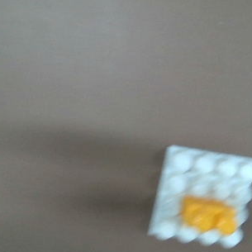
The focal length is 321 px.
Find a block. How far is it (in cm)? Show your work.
Location: (211, 215)
Opposite edges: (179, 213), (235, 219)
Span in the image = sqrt((235 - 179)**2 + (219 - 213)**2) = 56 px
Real span ~ 7.3 cm
Distance from the camera = focal length * real span / span in the image = 321 * 7.3 / 56 = 41.8 cm
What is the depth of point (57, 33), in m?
0.391
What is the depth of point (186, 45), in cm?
41.3
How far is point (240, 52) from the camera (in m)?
0.423
